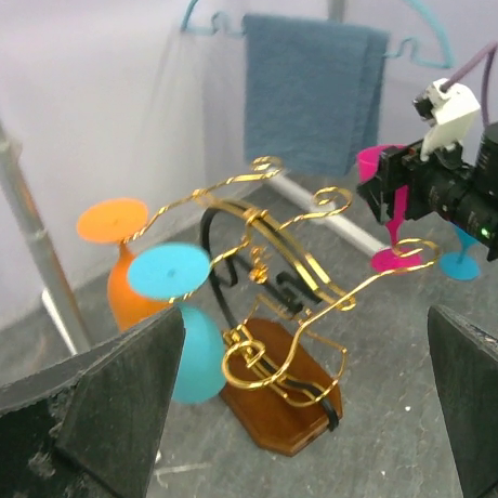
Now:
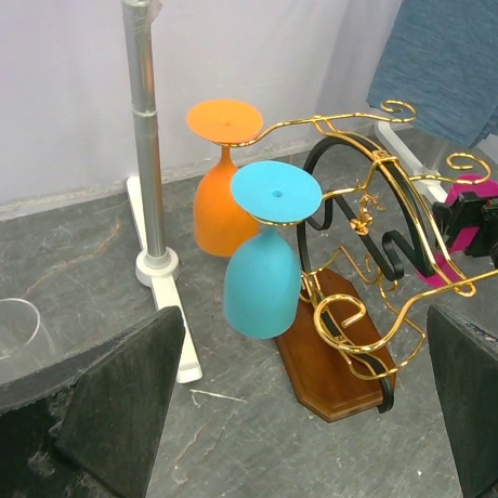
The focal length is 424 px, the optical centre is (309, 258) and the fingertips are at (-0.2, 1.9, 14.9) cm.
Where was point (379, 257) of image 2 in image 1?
[280, 297]
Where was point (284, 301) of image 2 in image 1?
[212, 361]
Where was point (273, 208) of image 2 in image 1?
[170, 286]
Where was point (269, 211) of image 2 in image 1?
[167, 290]
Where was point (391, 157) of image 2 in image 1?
[260, 212]
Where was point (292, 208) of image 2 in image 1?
[187, 281]
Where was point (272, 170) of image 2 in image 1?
[162, 253]
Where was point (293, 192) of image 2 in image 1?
[184, 267]
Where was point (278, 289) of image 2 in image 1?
[203, 353]
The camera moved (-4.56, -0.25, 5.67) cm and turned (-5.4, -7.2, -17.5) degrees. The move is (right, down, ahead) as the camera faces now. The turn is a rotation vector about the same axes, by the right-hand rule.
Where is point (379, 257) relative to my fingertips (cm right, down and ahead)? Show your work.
In image 1: (280, 297)
Lens distortion: small
With the camera's turn undone = (280, 297) rotated by (5.4, 7.2, 17.5) degrees = (328, 255)
Parallax in x = 328 - 379 = -51 px
Pixels from centre = 328 - 309 = 19 px
Depth = (focal length * move right - pixels from centre * move ahead) / parallax = (424 * (-4.56) - 19 * 5.67) / (-51) = (-1933.44 - 107.73) / (-51) = -2041.17 / (-51) = 40.0 cm
Right of the camera = (x - centre x) * depth / focal length = (379 - 309) * 40.0 / 424 = 6.6 cm
Down from the camera = (y - centre y) * depth / focal length = (257 - 258) * 40.0 / 424 = -0.1 cm
From the fingertips = (right, down, depth) - fingertips = (6.6, -0.1, 40.0) - (-0.2, 1.9, 14.9) = (6.8, -2.0, 25.1) cm
Would the fingertips close on that exact spot? no
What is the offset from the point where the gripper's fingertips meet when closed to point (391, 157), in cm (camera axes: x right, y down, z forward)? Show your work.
In image 1: (260, 212)
Lens distortion: small
With the camera's turn undone = (260, 212) rotated by (5.4, 7.2, 17.5) degrees = (335, 167)
Parallax in x = 335 - 391 = -56 px
Pixels from centre = 335 - 309 = 26 px
Depth = (focal length * move right - pixels from centre * move ahead) / parallax = (424 * (-4.56) - 26 * 5.67) / (-56) = (-1933.44 - 147.42) / (-56) = -2080.86 / (-56) = 37.2 cm
Right of the camera = (x - centre x) * depth / focal length = (391 - 309) * 37.2 / 424 = 7.2 cm
Down from the camera = (y - centre y) * depth / focal length = (157 - 258) * 37.2 / 424 = -8.9 cm
From the fingertips = (right, down, depth) - fingertips = (7.2, -8.9, 37.2) - (-0.2, 1.9, 14.9) = (7.4, -10.8, 22.3) cm
Would the fingertips close on that exact spot? no
